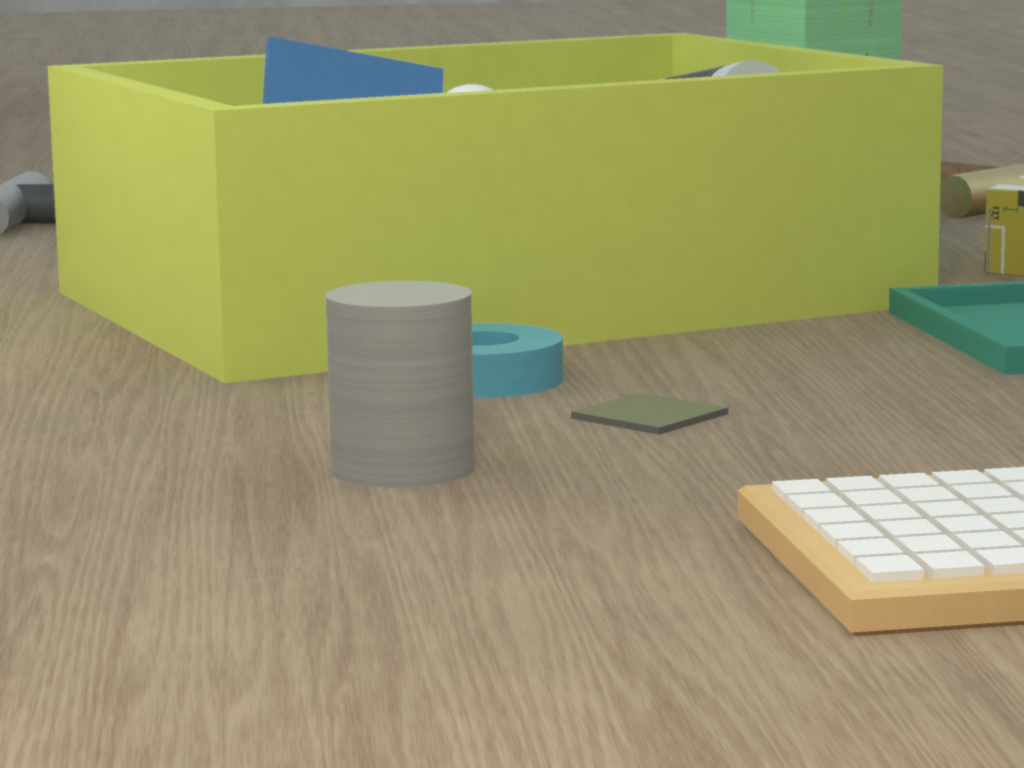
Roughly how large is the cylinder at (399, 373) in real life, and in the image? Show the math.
True span ≈ 8.0 cm
Endpoints: (398, 281), (402, 486)
Apparent span = √((402 − 398)² + (486 − 281)²) = 205 px
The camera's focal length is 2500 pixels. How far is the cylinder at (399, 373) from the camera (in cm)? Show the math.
Depth = focal length × true span ÷ apparent span = 2500 × 8.0 ÷ 205 = 97.6 cm
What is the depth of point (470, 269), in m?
1.14
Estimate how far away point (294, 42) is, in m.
1.27
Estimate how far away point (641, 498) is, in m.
0.90
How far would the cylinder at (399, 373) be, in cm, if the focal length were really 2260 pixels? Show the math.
Depth = focal length × true span ÷ apparent span = 2260 × 8.0 ÷ 205 = 88.2 cm
